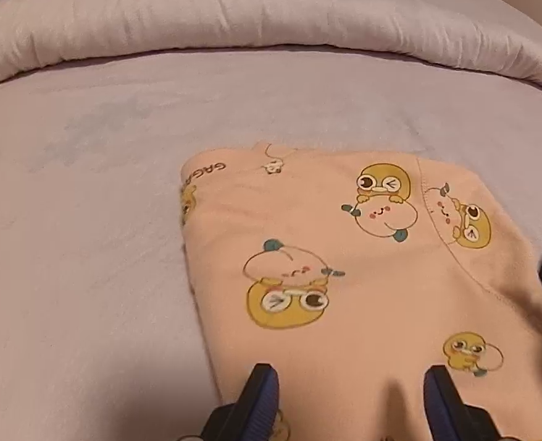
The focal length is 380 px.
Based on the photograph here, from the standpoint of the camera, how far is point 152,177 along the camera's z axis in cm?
21.3

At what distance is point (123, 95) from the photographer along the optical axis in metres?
0.28

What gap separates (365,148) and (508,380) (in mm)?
179

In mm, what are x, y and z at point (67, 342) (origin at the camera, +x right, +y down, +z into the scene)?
(-90, 47, 140)

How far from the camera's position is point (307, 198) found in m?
0.18

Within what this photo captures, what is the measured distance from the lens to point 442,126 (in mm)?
299

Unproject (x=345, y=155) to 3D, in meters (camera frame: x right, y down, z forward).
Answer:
(0.039, -0.035, 0.198)

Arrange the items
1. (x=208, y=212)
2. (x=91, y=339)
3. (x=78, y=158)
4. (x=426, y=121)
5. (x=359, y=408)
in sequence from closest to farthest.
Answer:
(x=359, y=408), (x=91, y=339), (x=208, y=212), (x=78, y=158), (x=426, y=121)

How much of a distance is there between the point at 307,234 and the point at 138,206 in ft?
0.31

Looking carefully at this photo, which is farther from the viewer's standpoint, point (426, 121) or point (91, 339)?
point (426, 121)

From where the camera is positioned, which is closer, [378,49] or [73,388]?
[73,388]

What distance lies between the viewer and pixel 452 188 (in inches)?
7.46

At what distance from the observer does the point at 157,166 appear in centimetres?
22.1

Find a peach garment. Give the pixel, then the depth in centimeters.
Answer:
[342, 258], 16.1 centimeters

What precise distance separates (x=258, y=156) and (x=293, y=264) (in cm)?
6.6

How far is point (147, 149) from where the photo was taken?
23.1cm

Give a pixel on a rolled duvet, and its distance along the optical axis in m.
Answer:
[233, 15], 0.311 m

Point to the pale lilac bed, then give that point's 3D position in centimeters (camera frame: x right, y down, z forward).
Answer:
(48, 245), at (-11.7, 0.8, 17.2)

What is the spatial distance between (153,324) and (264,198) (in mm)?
76

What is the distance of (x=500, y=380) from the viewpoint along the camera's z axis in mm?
124
